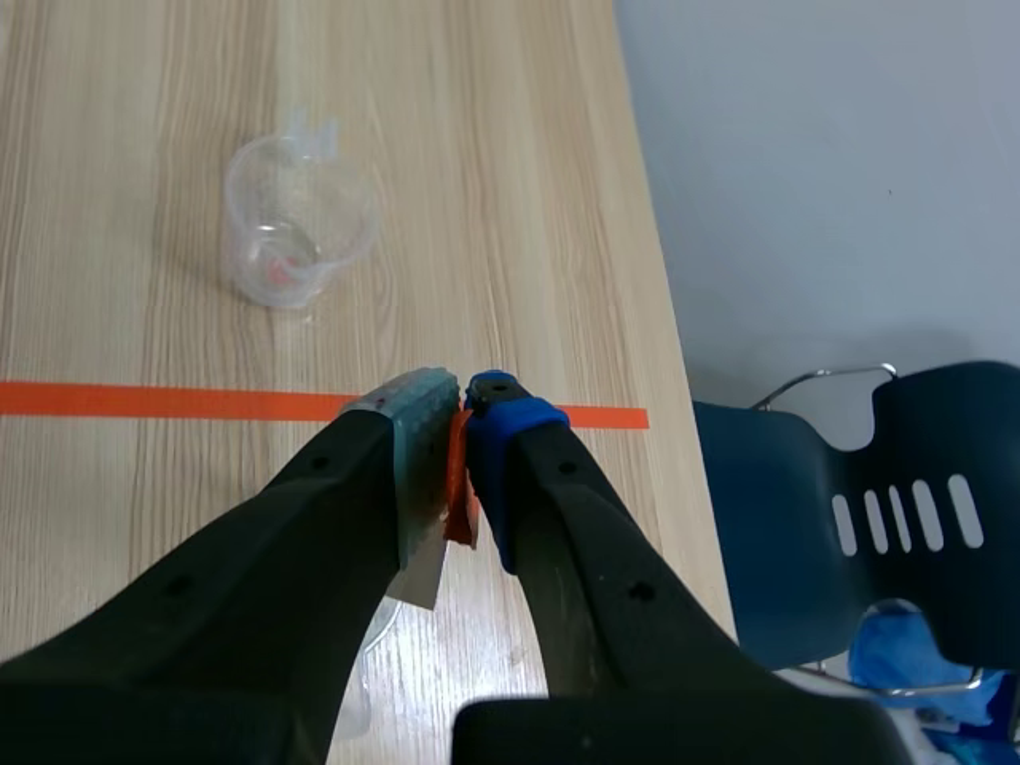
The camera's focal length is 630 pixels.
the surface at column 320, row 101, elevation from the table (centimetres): 0.0
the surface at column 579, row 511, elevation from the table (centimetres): 36.6
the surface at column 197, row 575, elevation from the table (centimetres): 35.6
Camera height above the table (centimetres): 43.2
